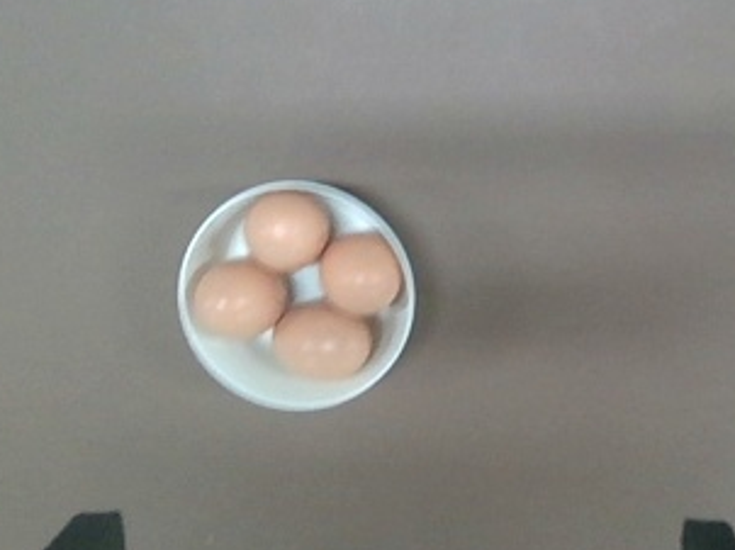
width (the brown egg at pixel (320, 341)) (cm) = 5
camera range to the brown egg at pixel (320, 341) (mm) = 480
